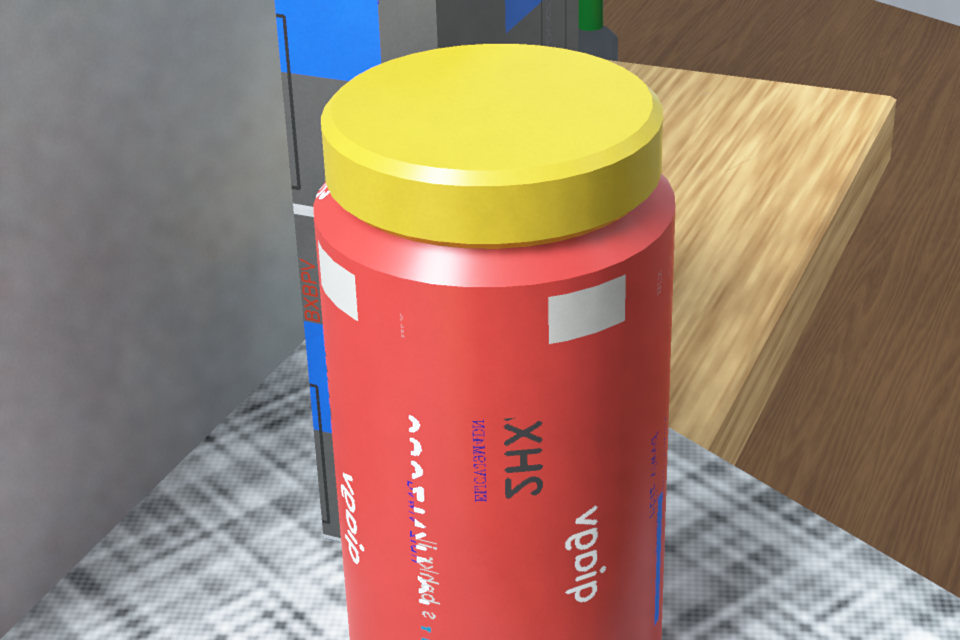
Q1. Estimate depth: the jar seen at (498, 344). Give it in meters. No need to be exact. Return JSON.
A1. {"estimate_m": 0.30}

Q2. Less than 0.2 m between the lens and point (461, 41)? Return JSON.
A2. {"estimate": false}

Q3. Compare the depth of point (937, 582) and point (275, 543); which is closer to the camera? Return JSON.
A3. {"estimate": "point (275, 543)"}

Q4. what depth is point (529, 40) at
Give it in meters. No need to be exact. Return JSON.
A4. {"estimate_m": 0.40}

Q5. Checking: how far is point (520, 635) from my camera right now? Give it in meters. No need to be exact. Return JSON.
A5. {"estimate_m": 0.34}

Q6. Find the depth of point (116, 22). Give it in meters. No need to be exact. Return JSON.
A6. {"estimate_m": 0.40}

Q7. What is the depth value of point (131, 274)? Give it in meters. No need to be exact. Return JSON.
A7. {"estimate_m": 0.43}

